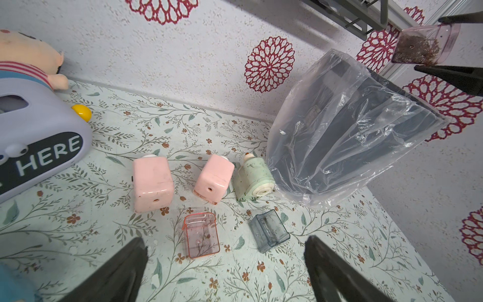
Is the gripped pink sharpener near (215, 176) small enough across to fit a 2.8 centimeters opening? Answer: No.
